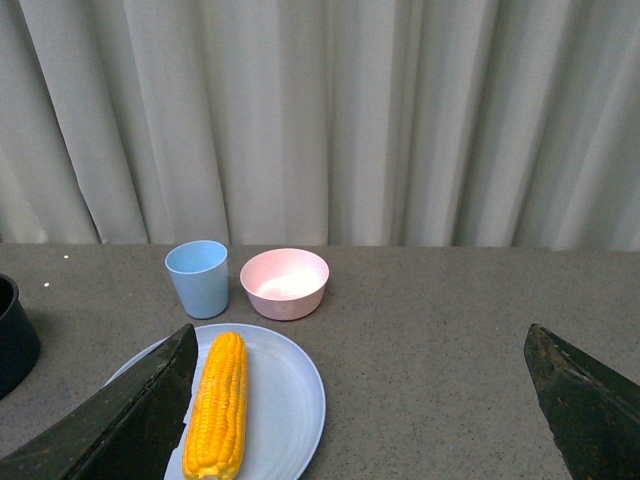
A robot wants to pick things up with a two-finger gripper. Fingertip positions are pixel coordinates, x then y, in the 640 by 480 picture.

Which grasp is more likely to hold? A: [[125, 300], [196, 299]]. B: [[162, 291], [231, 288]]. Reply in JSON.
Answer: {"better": "B", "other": "slips"}

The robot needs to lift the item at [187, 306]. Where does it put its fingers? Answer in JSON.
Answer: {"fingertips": [[167, 296], [238, 278]]}

